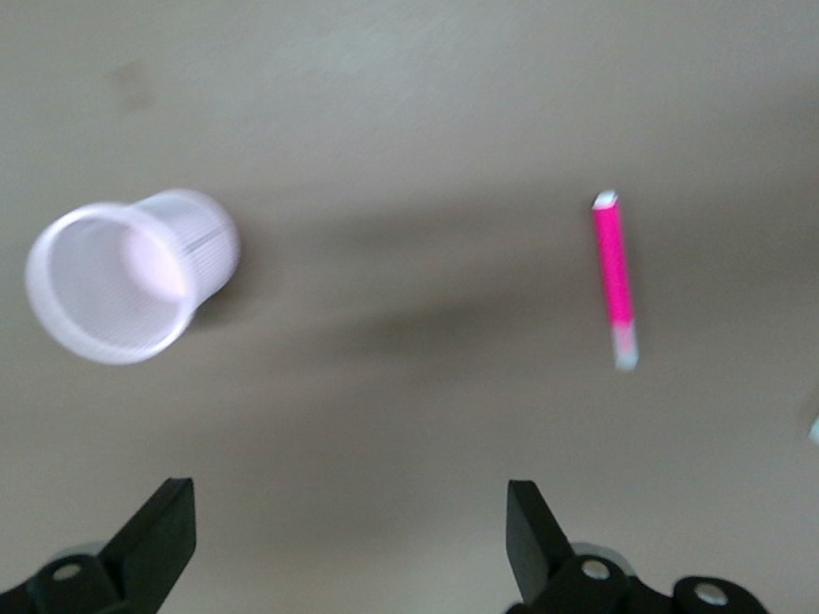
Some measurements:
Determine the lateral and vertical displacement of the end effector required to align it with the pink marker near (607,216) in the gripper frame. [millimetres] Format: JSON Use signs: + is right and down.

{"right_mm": 163, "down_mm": -96}

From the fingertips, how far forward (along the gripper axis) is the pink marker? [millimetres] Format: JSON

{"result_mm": 210}

